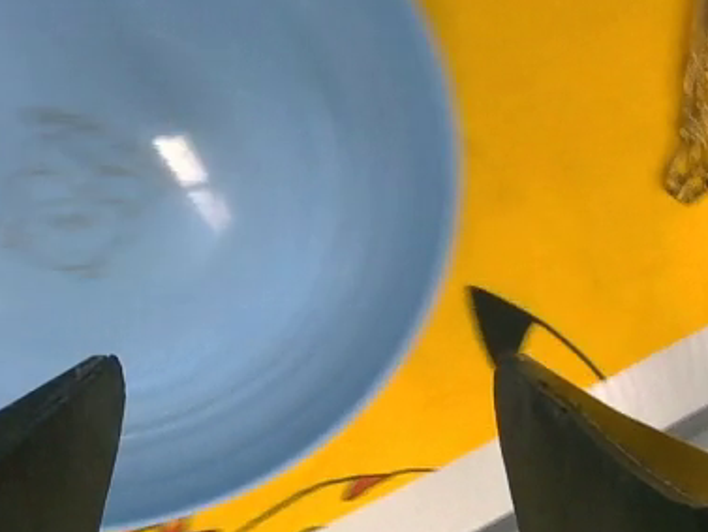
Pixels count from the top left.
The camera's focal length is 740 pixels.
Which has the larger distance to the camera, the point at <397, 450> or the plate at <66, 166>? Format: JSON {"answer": "point at <397, 450>"}
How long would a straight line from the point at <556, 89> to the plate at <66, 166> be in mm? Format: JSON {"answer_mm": 139}
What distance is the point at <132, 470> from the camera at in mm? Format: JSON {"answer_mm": 226}
